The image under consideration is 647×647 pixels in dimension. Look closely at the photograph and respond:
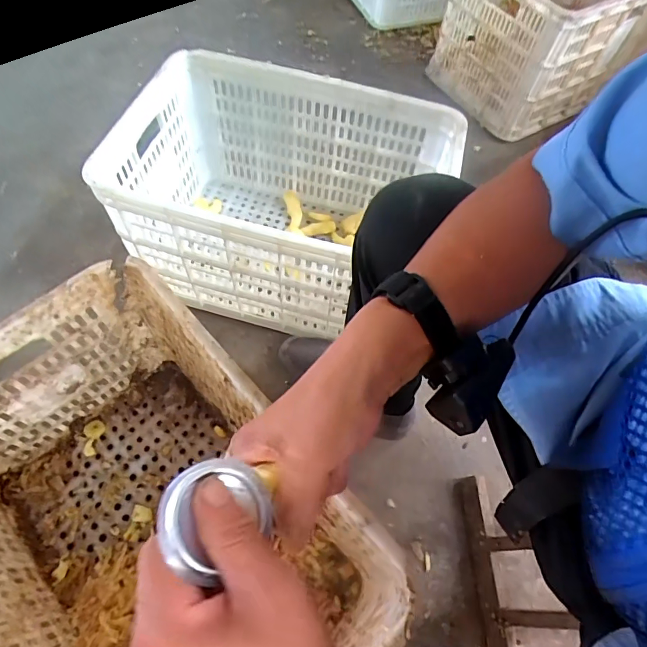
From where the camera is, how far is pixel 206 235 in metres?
0.64

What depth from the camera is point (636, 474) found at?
0.24 m

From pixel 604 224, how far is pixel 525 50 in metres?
0.99

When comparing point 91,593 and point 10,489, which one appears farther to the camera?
point 10,489

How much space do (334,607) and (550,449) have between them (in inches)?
17.54

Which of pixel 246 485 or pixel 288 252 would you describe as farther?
pixel 288 252

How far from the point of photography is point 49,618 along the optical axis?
55.8cm

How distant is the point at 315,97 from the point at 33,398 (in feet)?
2.09

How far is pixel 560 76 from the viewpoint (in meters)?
1.09

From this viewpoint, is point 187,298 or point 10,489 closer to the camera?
point 10,489

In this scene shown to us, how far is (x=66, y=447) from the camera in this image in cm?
70.7

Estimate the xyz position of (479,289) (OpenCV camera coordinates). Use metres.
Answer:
(0.105, -0.023, 0.302)

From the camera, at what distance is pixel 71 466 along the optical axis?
2.282ft

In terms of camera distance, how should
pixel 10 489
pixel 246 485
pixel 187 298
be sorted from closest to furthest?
pixel 246 485 < pixel 10 489 < pixel 187 298

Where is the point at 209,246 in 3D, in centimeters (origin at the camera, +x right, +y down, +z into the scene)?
(-16.8, -11.3, 66.0)

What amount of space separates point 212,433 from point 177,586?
0.55 metres

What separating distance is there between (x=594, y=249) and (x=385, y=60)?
1.13 meters

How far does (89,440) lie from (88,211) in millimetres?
513

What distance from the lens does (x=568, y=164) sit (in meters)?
0.28

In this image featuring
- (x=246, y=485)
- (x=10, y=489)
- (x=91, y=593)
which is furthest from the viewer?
(x=10, y=489)

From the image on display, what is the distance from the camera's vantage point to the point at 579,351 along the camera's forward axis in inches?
14.30

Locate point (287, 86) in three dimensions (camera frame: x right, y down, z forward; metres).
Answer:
(-0.061, -0.400, 0.755)

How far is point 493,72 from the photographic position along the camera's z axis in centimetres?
111.0
